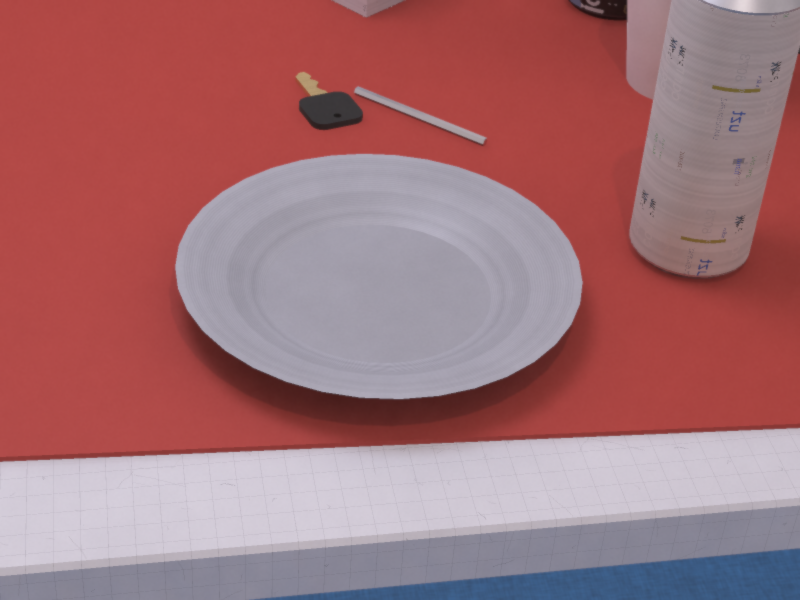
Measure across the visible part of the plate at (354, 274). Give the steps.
True size ≈ 16.5 cm
Edge pixels: (176, 268), (581, 283)
Size in pixels = sqrt((581 - 176)^2 + (283 - 268)^2) = 405 px
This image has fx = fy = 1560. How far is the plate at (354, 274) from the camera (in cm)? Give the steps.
Depth = focal length * true size / size in pixels = 1560 * 16.5 / 405 = 63.6 cm
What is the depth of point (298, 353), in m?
0.603
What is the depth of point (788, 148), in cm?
76.4
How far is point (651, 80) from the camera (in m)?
0.787
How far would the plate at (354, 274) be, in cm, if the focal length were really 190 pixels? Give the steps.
Depth = focal length * true size / size in pixels = 190 * 16.5 / 405 = 7.7 cm
